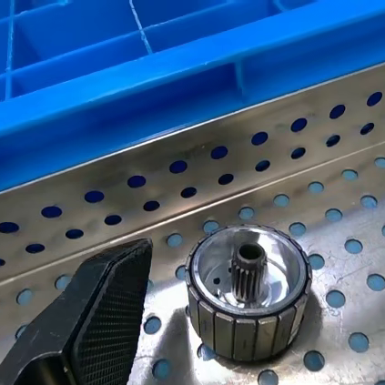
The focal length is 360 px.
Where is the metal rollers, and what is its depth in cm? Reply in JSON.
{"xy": [246, 292], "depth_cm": 9.4}
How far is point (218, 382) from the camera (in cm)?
10.4
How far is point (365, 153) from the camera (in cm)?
14.6
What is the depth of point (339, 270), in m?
0.119
